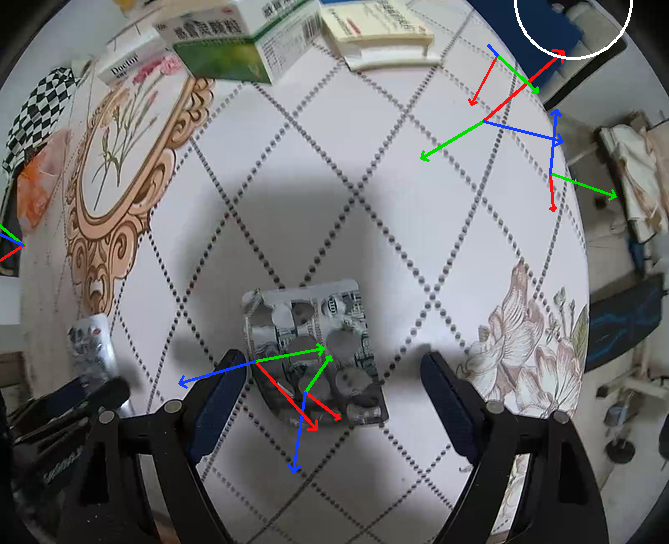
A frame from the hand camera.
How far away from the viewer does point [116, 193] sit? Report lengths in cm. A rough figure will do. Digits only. 21
